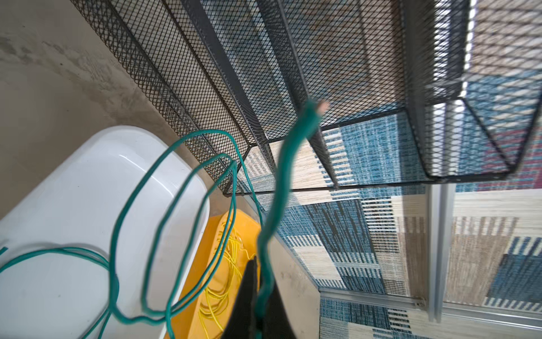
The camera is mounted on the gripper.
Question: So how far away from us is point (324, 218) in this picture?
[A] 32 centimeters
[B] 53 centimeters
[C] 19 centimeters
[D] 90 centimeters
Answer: B

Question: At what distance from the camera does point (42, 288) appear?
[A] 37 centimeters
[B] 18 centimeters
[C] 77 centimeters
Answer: B

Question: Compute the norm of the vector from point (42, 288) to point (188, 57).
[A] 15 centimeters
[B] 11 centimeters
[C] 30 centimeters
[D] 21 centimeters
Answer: C

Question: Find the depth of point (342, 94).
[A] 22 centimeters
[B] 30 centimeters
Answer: B

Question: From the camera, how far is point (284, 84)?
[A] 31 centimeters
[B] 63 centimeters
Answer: A

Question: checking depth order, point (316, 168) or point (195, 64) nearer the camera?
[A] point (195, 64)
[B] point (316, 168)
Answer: A

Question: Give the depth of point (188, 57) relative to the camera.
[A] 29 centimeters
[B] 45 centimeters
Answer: A

